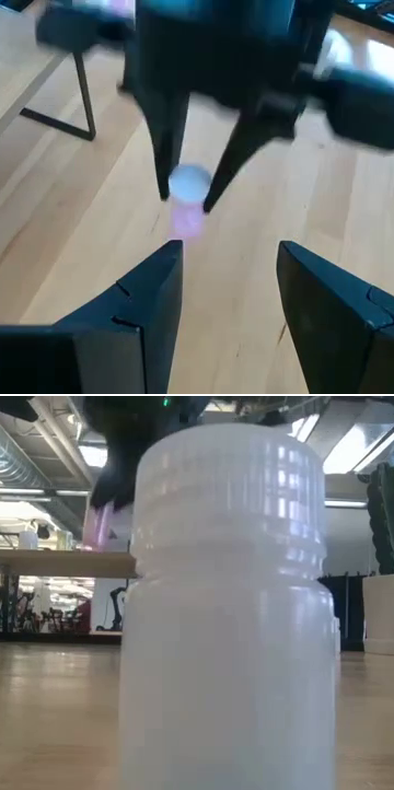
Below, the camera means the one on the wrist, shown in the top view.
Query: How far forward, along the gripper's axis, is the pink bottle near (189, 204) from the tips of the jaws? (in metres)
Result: 0.110 m.
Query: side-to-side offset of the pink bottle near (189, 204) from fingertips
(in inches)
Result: Left 0.6 in.
